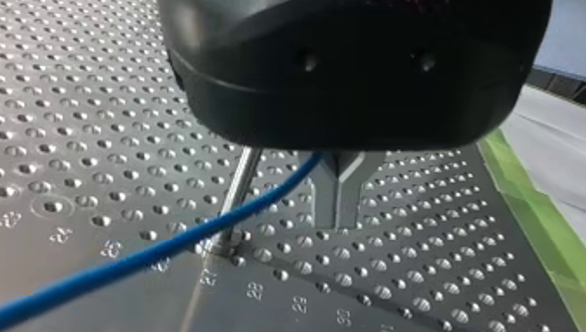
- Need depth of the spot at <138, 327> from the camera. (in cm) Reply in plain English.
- The spot at <138, 327> appears at a camera distance of 18.3 centimeters.
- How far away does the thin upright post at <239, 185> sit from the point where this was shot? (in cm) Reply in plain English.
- The range from the camera to the thin upright post at <239, 185> is 21.9 centimeters.
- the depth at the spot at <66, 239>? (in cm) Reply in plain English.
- The camera's distance to the spot at <66, 239> comes out to 20.7 centimeters.
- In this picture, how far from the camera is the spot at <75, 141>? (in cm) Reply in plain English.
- Looking through the camera, the spot at <75, 141> is about 26.7 centimeters away.
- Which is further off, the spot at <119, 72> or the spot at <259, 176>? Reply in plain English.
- Checking the spot at <119, 72> against the spot at <259, 176>, the farther from the camera turns out to be the spot at <119, 72>.
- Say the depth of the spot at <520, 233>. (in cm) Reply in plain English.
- The camera's distance to the spot at <520, 233> comes out to 35.0 centimeters.
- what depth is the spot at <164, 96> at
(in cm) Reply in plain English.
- The z-distance from the camera to the spot at <164, 96> is 34.3 centimeters.
